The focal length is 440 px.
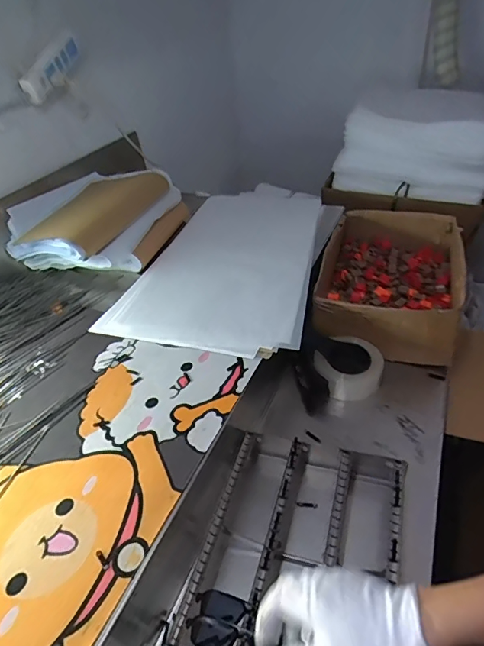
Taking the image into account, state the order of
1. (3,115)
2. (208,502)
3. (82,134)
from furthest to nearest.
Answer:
(82,134) > (3,115) > (208,502)

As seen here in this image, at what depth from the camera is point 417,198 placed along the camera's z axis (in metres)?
1.30

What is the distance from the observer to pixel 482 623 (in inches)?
13.67

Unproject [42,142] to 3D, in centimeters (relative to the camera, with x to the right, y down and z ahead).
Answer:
(-46.2, -41.8, 102.2)

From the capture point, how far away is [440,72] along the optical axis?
62.06 inches

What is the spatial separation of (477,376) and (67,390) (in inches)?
31.64

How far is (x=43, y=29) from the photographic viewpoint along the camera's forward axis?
3.168 feet

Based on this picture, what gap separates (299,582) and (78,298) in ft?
2.39

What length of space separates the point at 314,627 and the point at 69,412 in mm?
449

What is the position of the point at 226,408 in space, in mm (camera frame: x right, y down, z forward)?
(-23, 126, 654)

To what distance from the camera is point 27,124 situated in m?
0.98

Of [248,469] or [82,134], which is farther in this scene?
[82,134]

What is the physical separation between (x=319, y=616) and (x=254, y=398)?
1.457 feet

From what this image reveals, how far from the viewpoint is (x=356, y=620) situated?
1.196 feet

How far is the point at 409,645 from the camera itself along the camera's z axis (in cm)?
34.8

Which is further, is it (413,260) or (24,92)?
(413,260)

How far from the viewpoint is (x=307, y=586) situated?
400 mm

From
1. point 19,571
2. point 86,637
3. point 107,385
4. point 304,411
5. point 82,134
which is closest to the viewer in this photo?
point 86,637

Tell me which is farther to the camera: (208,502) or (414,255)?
(414,255)

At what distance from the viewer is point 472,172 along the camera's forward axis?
1.22 m

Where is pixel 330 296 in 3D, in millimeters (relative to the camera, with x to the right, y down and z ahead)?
(211, -63, 1055)

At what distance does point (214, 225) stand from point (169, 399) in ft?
2.30

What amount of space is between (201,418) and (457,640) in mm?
387
